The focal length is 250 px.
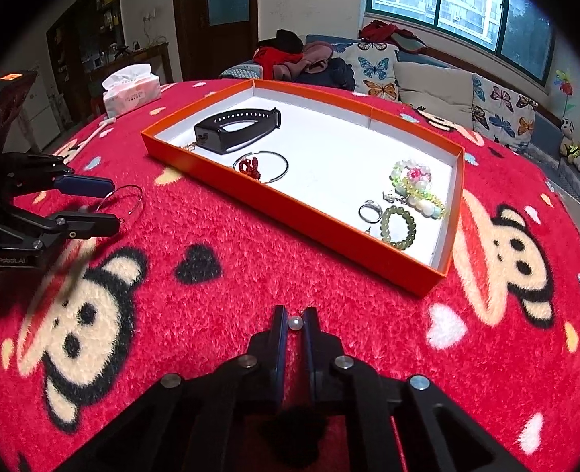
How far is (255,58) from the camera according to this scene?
46.58 inches

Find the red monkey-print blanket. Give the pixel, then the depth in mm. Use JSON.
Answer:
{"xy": [220, 303], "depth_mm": 136}

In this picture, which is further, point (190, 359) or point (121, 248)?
point (121, 248)

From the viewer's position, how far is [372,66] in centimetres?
127.9

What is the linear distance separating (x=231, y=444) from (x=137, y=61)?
2.619m

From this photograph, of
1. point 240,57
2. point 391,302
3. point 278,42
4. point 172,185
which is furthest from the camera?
point 240,57

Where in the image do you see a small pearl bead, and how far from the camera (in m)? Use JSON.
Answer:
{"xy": [295, 323], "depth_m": 0.126}

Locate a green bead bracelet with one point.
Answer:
(398, 227)

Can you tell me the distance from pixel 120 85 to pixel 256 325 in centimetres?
51.9

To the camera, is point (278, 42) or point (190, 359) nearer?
point (190, 359)

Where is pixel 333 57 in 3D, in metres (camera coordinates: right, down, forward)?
(0.283, -1.182, 1.301)

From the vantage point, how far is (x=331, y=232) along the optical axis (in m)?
0.147

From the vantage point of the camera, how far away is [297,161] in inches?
8.78

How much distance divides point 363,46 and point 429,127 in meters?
1.477

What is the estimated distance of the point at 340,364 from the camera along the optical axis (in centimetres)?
7.3

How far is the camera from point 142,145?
262mm

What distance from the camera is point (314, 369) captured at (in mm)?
74

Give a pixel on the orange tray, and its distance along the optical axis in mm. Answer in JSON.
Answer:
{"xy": [293, 210], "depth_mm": 155}

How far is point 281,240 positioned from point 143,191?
14.3cm

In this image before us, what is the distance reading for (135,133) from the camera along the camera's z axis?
29.3cm

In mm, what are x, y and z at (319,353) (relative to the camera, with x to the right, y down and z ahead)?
(11, 43, 83)

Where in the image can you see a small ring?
(370, 211)

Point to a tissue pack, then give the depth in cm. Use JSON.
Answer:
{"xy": [132, 89], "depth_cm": 34.4}
